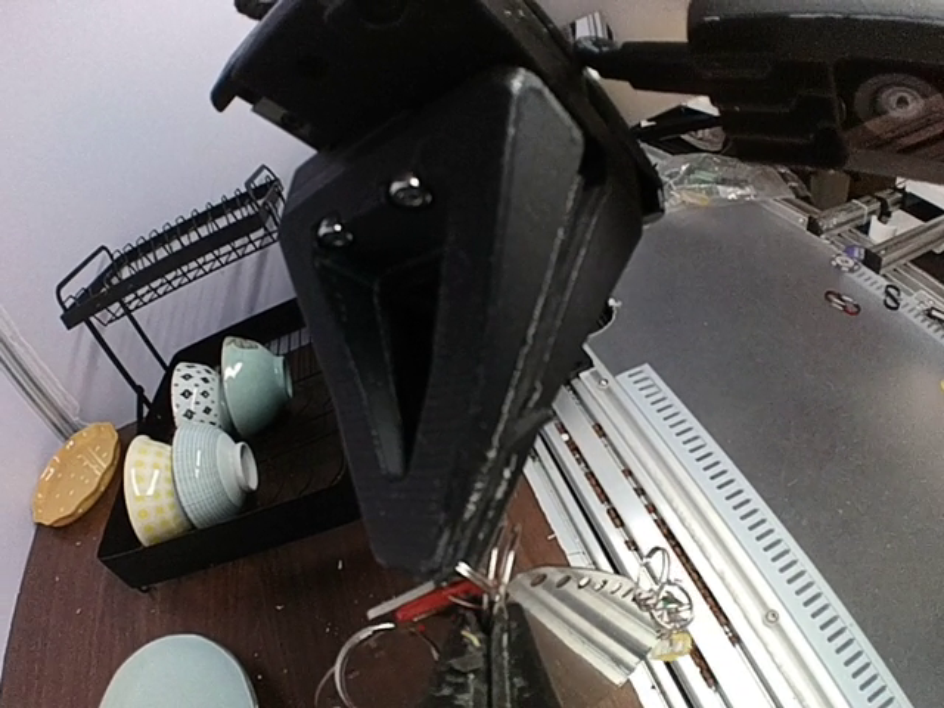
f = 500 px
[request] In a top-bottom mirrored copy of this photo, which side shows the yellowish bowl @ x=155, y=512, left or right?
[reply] left
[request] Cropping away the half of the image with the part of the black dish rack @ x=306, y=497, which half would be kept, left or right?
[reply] right
